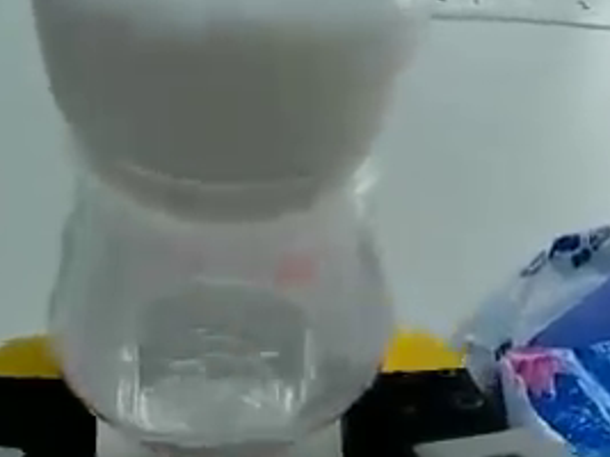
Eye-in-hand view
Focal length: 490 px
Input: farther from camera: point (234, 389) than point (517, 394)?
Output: No.
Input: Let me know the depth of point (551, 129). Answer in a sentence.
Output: From where the picture was taken, point (551, 129) is about 0.295 meters away.
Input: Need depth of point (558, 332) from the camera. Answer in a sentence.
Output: The depth of point (558, 332) is 0.200 meters.
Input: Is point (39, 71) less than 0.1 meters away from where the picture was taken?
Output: No.
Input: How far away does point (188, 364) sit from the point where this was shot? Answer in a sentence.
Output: Point (188, 364) has a depth from the camera of 0.074 meters.
